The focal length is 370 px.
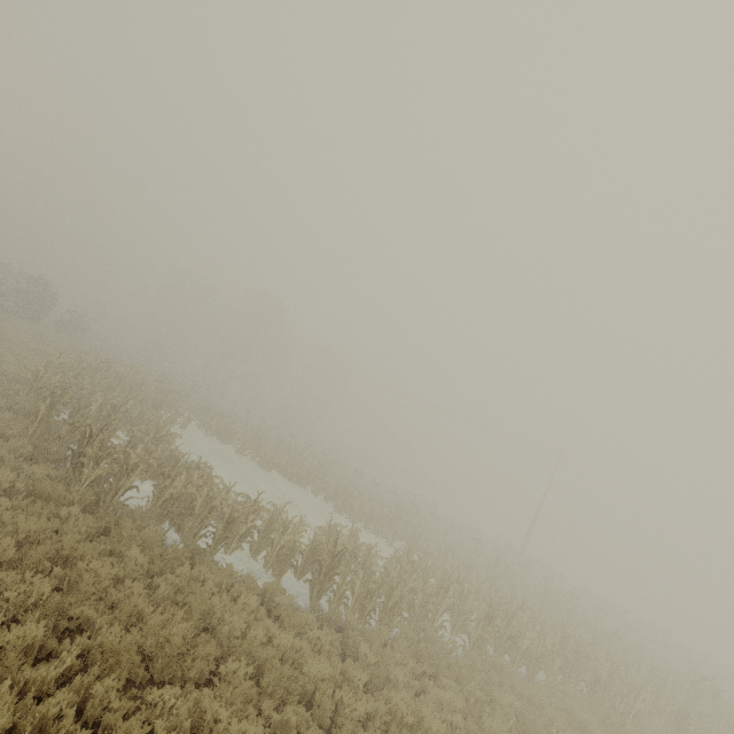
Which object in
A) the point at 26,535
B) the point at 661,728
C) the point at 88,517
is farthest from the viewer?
the point at 661,728

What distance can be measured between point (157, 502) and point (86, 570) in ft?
9.18

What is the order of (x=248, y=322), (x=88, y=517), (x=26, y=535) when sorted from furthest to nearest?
1. (x=248, y=322)
2. (x=88, y=517)
3. (x=26, y=535)

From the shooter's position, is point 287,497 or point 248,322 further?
point 248,322

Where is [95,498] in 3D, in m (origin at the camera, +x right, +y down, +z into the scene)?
(-6.52, 3.16, 8.82)

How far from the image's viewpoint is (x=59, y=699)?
15.0 ft

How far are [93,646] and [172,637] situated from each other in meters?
1.15

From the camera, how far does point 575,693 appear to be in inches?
473

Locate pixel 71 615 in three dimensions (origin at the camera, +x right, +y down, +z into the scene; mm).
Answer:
(-4737, 3983, 5887)

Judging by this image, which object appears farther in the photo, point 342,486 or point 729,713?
point 342,486

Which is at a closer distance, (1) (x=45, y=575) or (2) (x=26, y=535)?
(1) (x=45, y=575)

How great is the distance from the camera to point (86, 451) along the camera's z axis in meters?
9.33

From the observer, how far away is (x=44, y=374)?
44.0ft

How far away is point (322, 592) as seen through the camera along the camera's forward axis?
1031 centimetres

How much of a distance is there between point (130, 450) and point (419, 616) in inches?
400

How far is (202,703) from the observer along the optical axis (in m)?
5.52

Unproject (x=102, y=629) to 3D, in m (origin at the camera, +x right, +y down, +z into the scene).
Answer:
(-4.29, 4.25, 5.95)

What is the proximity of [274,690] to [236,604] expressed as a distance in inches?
77.0

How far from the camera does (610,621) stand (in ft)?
98.5
